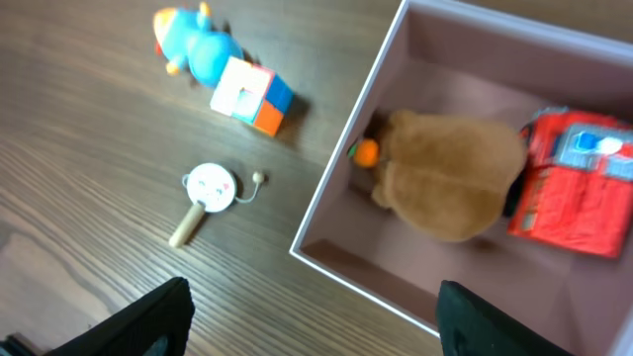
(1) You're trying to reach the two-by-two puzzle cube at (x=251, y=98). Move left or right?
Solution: left
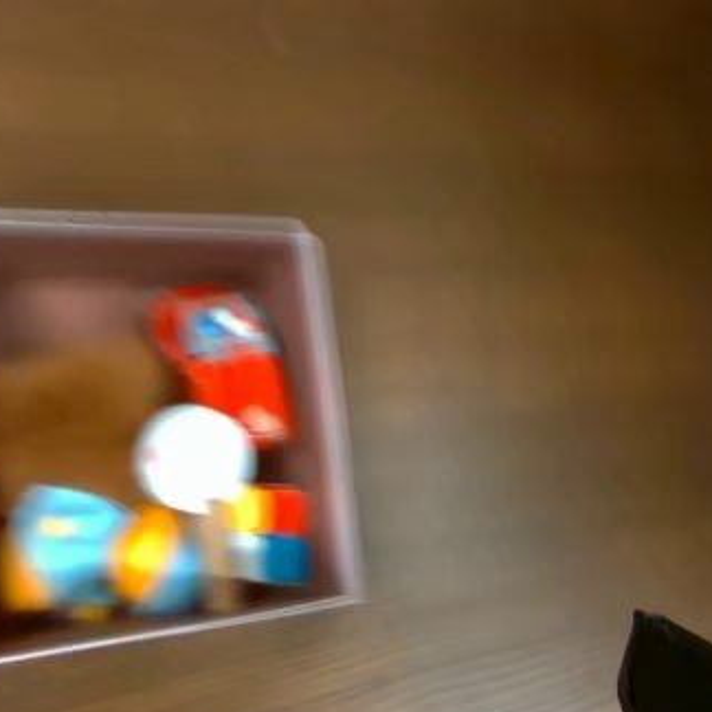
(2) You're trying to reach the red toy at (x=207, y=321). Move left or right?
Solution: left
